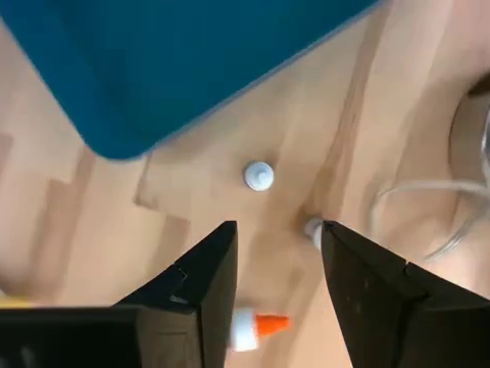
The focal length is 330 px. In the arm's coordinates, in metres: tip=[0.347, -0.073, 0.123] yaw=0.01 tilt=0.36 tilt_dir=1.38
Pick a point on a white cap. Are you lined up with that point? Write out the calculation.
White cap: at (259, 173)
Going straight down, the gripper lands at: (256, 208)
Gap right in the image ≈ 0.000 m
Gap up in the image ≈ 0.024 m
Image right, in the arm's axes = (cos(yaw), sin(yaw)) = (cos(0.01), sin(0.01)) = (1.000, 0.010)
Image up, in the arm's axes = (-sin(yaw), cos(yaw)) = (-0.010, 1.000)
Move = gap right × image right + gap up × image up = 0.000 × (1.000, 0.010) + 0.024 × (-0.010, 1.000) = (0.000, 0.024) m
Target = tip + move = (0.347, -0.073) + (0.000, 0.024) = (0.347, -0.049) m
Length of the move = √(0.000² + 0.024²) = 0.024 m
Lined up (within 0.02 m)? 0.024 ≥ 0.02, so no
